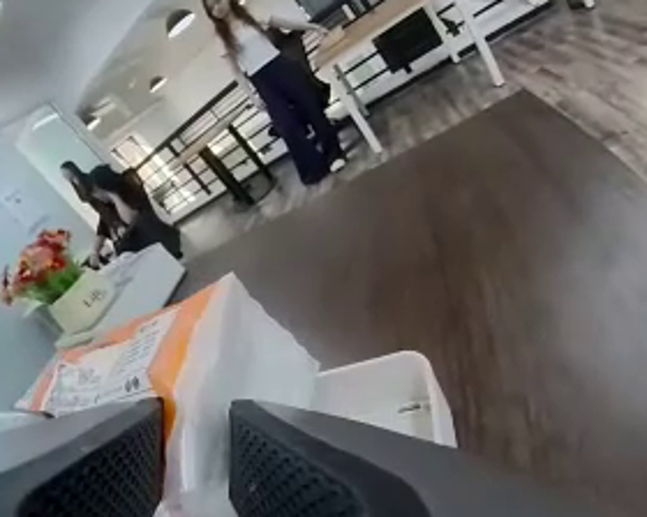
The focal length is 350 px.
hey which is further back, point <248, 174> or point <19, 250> Point <248, 174>
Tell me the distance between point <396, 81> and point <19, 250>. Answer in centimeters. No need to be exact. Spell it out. Three hundred eighty-one centimetres
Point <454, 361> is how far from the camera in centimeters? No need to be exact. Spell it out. Twenty-six centimetres
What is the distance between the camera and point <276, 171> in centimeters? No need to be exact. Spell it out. Three hundred thirty-seven centimetres
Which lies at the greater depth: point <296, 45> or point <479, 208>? Point <296, 45>
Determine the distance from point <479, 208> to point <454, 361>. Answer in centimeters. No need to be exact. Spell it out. Seventeen centimetres
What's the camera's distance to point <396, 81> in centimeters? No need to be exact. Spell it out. Three hundred seven centimetres
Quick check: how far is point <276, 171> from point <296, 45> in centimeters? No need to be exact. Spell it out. One hundred twenty-five centimetres
